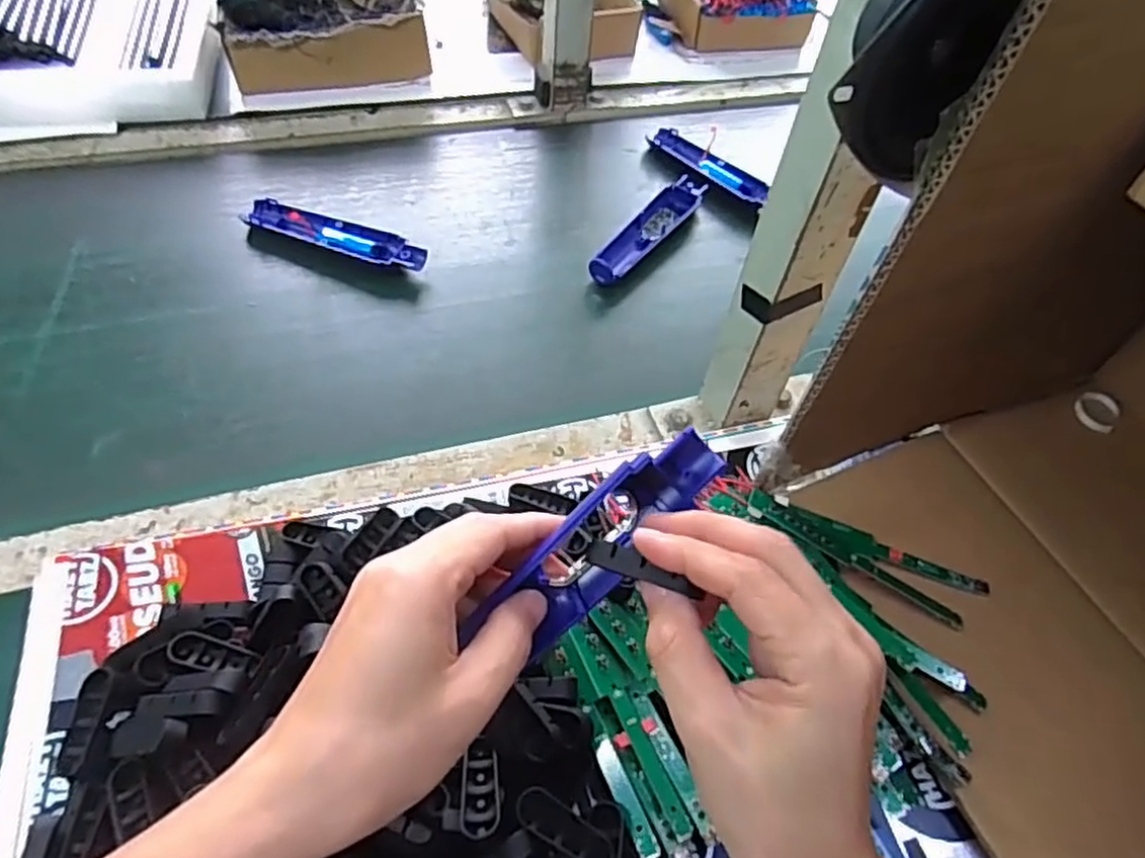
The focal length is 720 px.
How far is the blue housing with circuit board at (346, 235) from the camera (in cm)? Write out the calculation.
Edge pixels: (249, 211), (425, 261)
Actual size ≈ 16.1 cm
Size in pixels = sqrt((425 - 249)^2 + (261 - 211)^2) = 183 px
Depth = focal length * actual size / size in pixels = 720 * 16.1 / 183 = 63.3 cm
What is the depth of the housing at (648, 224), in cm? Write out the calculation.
Edge pixels: (594, 283), (698, 182)
Actual size ≈ 13.7 cm
Size in pixels = sqrt((698 - 594)^2 + (283 - 182)^2) = 145 px
Depth = focal length * actual size / size in pixels = 720 * 13.7 / 145 = 68.0 cm
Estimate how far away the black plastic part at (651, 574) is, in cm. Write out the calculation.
Edge pixels: (589, 547), (705, 596)
Actual size ≈ 4.9 cm
Size in pixels = sqrt((705 - 589)^2 + (596 - 547)^2) = 126 px
Depth = focal length * actual size / size in pixels = 720 * 4.9 / 126 = 28.0 cm
